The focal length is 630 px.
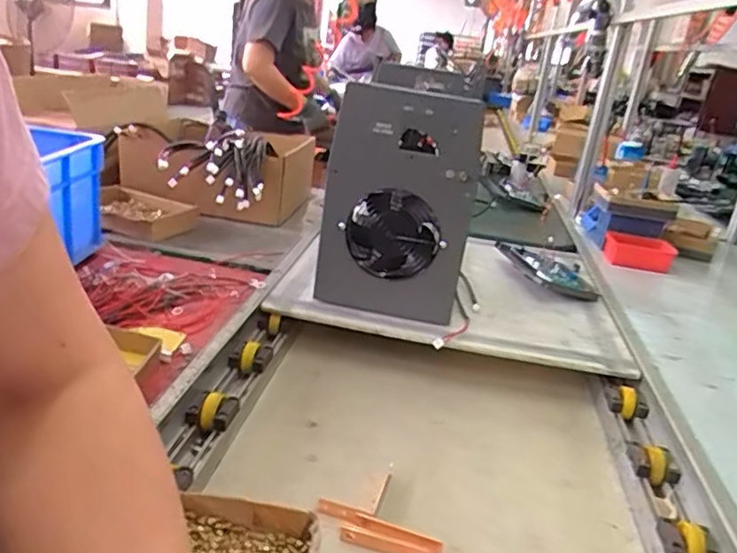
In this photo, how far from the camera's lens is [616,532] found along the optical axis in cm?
75.3

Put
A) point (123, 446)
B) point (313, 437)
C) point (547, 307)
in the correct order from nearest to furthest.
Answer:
point (123, 446) → point (313, 437) → point (547, 307)

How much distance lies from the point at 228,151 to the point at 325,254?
38.7 centimetres

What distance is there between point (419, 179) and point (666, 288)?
27.83 inches

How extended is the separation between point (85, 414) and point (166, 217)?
3.653 feet

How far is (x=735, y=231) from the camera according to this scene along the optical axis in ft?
6.668

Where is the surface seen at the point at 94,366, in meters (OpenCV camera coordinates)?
(-0.119, 0.039, 0.273)

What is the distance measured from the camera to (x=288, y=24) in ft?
6.751

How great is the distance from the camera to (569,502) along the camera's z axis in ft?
2.616

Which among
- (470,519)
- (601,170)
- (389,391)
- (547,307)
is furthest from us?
(601,170)

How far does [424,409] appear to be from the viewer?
3.167ft

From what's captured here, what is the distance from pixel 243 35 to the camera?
6.750 ft

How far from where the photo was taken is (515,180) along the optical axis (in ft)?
6.674

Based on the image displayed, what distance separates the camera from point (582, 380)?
102.5 cm

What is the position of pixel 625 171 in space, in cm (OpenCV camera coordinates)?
(106.1, -43.3, 258.8)

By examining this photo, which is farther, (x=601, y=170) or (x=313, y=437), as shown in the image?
(x=601, y=170)

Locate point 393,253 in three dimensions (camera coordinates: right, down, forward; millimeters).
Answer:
(41, -36, 1009)

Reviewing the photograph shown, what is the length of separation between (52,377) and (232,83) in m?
2.046

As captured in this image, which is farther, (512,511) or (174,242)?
(174,242)

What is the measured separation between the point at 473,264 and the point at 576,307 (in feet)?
0.795

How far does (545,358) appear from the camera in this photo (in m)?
1.015

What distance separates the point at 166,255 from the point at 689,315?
3.371ft

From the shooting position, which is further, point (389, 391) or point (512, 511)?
point (389, 391)
